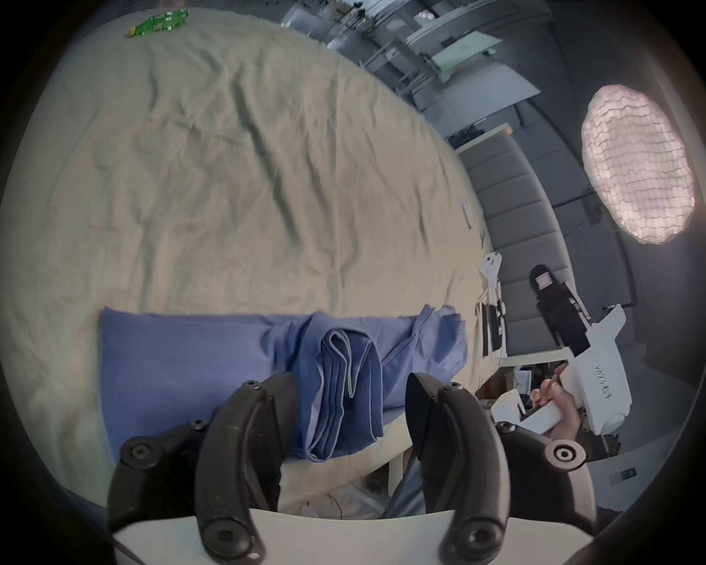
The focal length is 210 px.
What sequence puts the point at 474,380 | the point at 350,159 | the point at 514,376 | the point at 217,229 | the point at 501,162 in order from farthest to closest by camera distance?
1. the point at 514,376
2. the point at 501,162
3. the point at 474,380
4. the point at 350,159
5. the point at 217,229

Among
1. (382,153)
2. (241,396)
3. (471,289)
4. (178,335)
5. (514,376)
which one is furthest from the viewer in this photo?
(514,376)

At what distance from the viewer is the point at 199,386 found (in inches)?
4.38

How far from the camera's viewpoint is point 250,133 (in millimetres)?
189

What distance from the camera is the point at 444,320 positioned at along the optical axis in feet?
0.874

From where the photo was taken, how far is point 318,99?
28.8 centimetres

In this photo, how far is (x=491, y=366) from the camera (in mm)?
555

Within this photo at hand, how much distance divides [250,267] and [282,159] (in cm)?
13.9

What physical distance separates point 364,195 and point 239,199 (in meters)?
0.187

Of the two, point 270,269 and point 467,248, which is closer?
point 270,269

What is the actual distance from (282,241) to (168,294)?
0.384ft

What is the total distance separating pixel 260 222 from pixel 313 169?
0.366 ft

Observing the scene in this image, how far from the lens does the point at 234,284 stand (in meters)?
0.159

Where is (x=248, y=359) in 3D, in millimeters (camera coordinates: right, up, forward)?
(-79, -58, 140)

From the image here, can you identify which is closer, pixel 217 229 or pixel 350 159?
pixel 217 229

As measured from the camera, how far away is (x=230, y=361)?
0.132 metres

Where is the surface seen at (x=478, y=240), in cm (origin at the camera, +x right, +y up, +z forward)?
(48.9, 16.7, 71.1)

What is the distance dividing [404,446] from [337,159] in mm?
437

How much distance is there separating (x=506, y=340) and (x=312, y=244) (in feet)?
2.937

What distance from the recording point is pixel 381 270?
285mm

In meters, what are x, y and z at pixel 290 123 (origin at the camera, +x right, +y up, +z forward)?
(-0.089, 0.225, 0.231)

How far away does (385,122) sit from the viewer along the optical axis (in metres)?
0.443

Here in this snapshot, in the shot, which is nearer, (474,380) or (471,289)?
(474,380)
